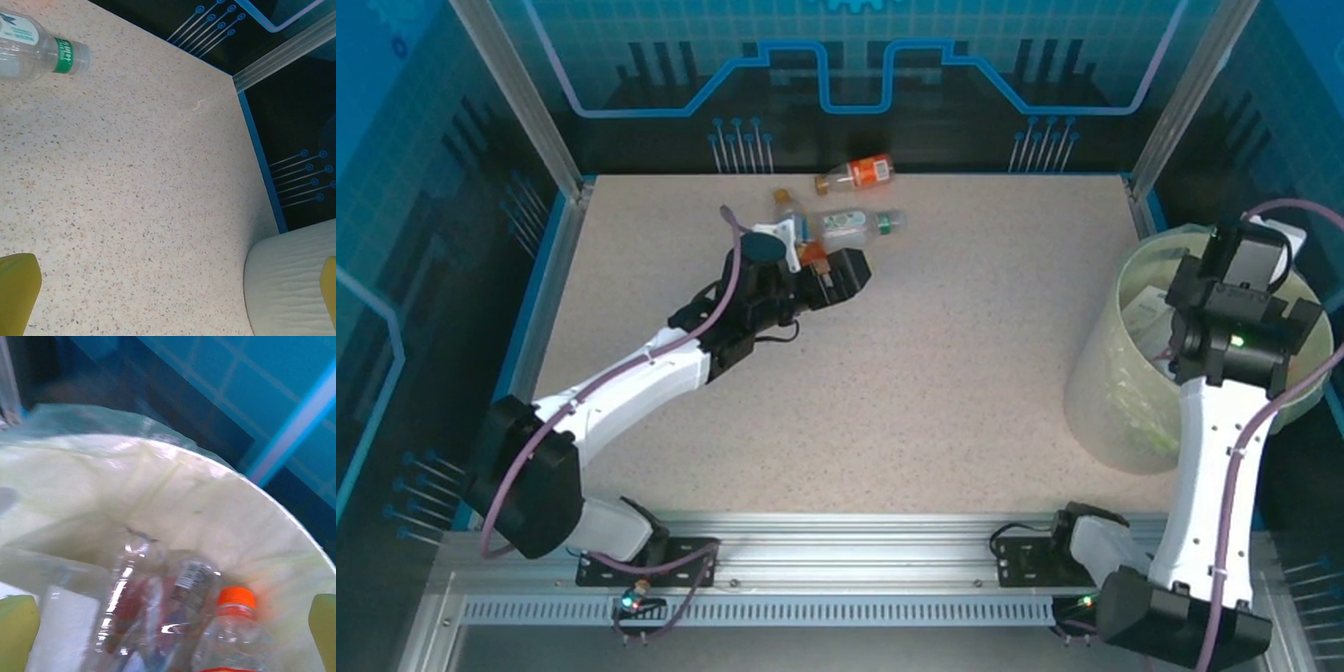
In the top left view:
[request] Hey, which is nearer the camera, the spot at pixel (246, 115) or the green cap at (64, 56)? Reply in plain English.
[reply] Measured from the camera, the closer of the spot at pixel (246, 115) and the green cap at (64, 56) is the green cap at (64, 56).
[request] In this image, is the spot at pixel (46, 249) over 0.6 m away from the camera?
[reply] No
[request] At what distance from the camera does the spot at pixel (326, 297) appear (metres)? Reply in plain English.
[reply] In camera coordinates, the spot at pixel (326, 297) has a depth of 0.088 m.
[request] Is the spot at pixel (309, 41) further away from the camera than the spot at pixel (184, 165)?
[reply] Yes
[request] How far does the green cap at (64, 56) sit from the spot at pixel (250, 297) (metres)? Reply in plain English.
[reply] The estimated distance from the green cap at (64, 56) to the spot at pixel (250, 297) is 0.447 m.
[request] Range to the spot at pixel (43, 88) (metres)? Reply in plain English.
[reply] In camera coordinates, the spot at pixel (43, 88) has a depth of 0.345 m.
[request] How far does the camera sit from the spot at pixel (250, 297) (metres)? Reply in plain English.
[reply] In camera coordinates, the spot at pixel (250, 297) has a depth of 0.461 m.
